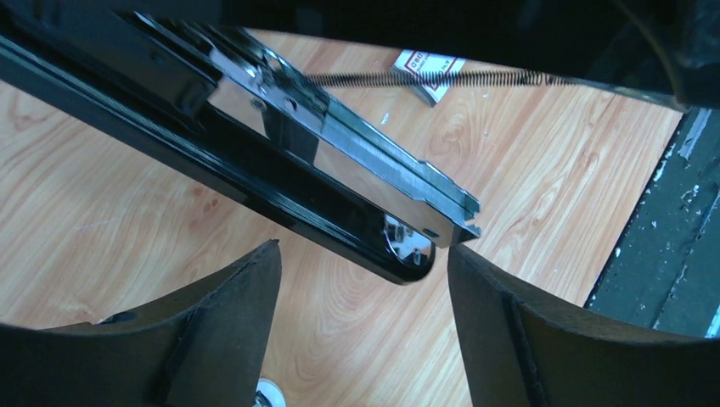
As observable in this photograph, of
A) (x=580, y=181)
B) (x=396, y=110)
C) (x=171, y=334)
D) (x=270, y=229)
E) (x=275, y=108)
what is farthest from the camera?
(x=580, y=181)

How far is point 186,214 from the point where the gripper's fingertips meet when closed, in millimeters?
122

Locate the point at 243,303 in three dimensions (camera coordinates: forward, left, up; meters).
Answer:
(0.101, 0.034, -0.027)

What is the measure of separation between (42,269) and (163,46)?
192mm

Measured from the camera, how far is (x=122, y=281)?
8.04 inches

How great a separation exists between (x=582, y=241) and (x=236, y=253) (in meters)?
0.256

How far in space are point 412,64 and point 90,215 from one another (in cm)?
20.9

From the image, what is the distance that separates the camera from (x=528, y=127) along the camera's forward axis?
0.273 meters

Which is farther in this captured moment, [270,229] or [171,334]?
[270,229]

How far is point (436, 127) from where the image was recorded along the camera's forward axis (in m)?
0.254

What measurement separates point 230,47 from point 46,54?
0.038 meters

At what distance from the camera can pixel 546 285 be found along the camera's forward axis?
0.277m

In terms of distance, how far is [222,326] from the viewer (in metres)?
0.087

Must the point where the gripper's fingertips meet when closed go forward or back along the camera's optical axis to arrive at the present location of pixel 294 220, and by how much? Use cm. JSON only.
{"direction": "back", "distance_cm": 4.4}

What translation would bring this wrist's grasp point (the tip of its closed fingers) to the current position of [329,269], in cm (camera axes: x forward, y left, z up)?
(8.5, 2.3, -2.2)

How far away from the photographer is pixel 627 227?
0.298m

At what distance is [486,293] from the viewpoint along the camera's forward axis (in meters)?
0.100

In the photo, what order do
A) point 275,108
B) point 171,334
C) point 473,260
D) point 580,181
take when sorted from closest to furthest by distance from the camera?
point 171,334
point 275,108
point 473,260
point 580,181

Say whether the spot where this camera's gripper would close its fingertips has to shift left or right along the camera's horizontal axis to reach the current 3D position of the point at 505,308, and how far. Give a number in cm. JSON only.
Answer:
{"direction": "right", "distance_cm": 3.5}

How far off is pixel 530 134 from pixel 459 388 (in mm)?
193

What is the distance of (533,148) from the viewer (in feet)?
0.900

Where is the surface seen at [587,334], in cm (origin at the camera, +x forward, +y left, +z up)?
(6.1, -3.7, -2.2)

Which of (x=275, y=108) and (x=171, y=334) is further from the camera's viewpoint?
(x=275, y=108)

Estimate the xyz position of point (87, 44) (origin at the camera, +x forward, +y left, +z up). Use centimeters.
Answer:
(7.5, 5.8, 3.4)

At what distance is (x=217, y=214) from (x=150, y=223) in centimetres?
3.6

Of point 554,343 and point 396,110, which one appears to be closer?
point 554,343

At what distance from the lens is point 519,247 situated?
0.271 meters
